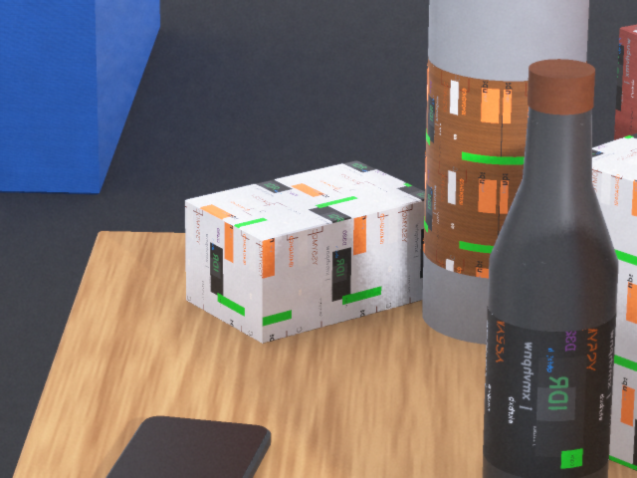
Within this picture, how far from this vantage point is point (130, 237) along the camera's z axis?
1.64 m

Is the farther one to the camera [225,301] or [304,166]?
[304,166]

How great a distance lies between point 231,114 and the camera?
4296mm

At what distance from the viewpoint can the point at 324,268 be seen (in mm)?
1495

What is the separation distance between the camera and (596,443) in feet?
4.06

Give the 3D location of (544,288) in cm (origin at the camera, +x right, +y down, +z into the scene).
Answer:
(10.3, 2.2, 120.0)

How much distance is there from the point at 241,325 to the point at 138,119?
2.79 m

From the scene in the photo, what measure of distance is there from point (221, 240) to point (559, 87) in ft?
1.19

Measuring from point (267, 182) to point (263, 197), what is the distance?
0.03m

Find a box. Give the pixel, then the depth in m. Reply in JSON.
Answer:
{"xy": [306, 250], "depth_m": 1.483}

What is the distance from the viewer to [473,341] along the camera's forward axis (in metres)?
1.49

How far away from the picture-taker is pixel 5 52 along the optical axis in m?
3.85

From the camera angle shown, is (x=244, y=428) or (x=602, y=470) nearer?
(x=602, y=470)

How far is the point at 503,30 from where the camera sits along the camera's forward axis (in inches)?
55.94

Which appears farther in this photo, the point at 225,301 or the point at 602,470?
the point at 225,301

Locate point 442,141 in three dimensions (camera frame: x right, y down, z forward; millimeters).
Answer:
(68, -54, 1462)

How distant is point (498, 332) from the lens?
1223 mm

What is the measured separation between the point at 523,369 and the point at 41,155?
2.75 m
